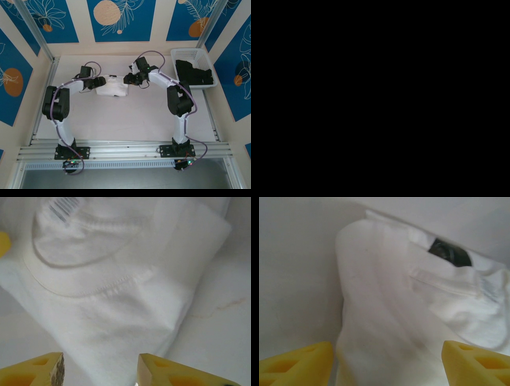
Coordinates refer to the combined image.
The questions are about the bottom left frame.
In gripper-forward terms, how far away is the barcode label @ x=64, y=201 from the tips? I need it in cm. Answer: 10.8
The barcode label @ x=64, y=201 right of the gripper? Answer yes or no. Answer: no
